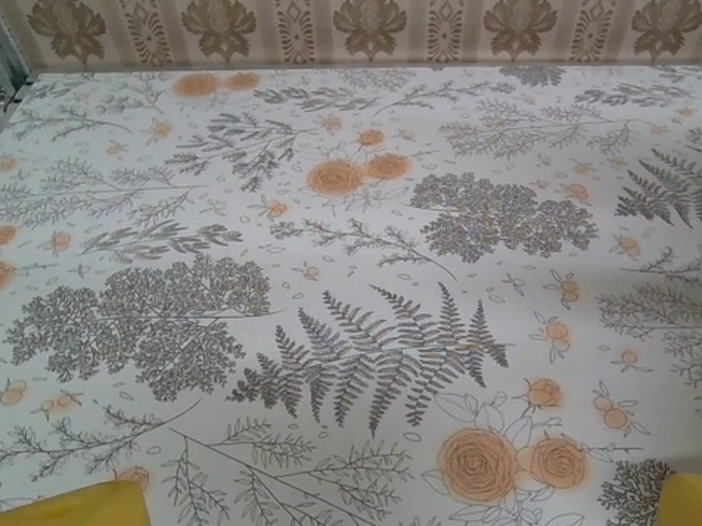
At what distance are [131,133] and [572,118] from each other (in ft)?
1.199

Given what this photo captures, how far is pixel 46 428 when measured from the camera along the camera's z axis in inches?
12.26

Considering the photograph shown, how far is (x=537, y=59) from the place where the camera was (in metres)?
0.571

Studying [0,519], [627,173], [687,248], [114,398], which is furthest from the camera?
[627,173]

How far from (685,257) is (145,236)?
0.366 m

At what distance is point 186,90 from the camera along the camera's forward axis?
52.8 cm

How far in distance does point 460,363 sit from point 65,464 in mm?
215

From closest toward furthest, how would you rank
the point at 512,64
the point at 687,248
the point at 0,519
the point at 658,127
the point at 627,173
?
the point at 0,519, the point at 687,248, the point at 627,173, the point at 658,127, the point at 512,64

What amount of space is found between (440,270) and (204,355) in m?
0.155

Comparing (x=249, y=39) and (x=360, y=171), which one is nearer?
(x=360, y=171)

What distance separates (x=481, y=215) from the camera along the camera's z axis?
15.86 inches

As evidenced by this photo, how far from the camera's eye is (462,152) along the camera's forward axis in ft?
1.482

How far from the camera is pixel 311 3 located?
0.544 meters

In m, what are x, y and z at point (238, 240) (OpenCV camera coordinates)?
(-0.076, -0.015, 0.397)

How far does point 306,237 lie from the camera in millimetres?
396

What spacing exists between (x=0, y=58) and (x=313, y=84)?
1.002 feet

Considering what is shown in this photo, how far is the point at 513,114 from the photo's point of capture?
1.584ft

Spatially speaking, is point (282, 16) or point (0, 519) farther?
point (282, 16)

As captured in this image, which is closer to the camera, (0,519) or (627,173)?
(0,519)

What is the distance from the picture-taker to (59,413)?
0.317m

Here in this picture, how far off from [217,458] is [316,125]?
0.943ft

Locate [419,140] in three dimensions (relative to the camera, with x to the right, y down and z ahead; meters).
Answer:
(0.056, -0.098, 0.464)

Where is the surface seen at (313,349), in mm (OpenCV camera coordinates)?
(-21, 51, 335)
